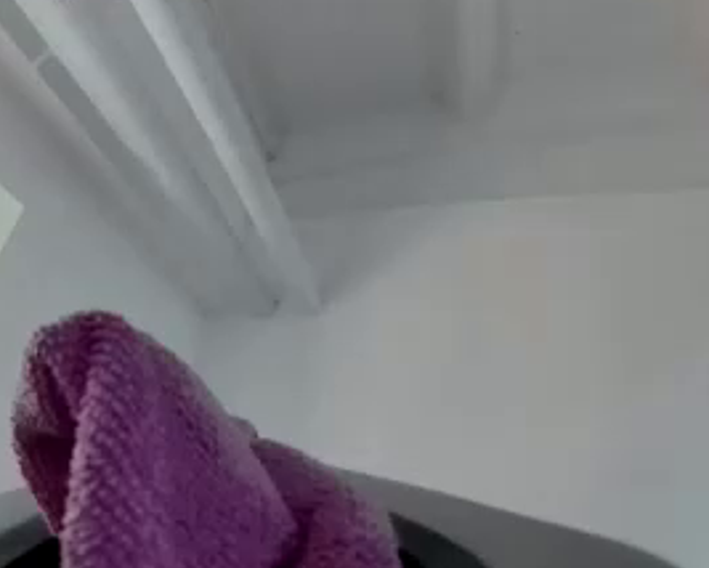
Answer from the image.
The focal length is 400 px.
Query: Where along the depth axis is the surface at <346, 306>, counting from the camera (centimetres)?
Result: About 147.3 centimetres.
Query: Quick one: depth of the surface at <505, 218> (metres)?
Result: About 1.539 metres.
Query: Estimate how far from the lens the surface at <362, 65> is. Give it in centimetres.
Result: About 170.7 centimetres.
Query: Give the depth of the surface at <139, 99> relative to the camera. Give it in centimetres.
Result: About 76.9 centimetres.
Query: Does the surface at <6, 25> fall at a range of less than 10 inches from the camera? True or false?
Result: False.
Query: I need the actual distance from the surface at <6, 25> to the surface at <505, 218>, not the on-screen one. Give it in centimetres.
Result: About 162.3 centimetres.
